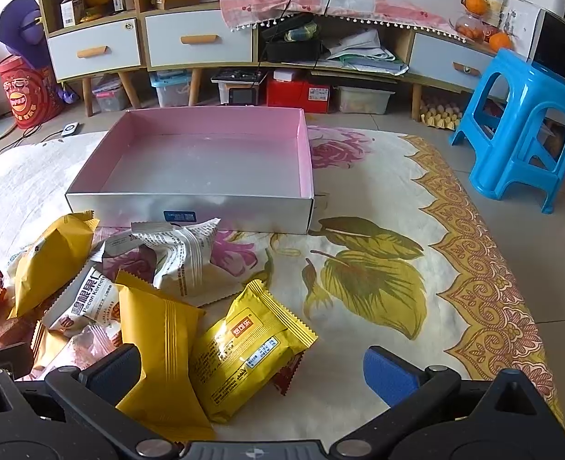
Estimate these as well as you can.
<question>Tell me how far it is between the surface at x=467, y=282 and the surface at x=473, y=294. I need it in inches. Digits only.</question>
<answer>0.6</answer>
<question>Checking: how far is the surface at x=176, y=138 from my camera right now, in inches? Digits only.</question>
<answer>17.9</answer>
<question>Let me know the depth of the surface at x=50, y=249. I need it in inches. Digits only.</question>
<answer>9.4</answer>
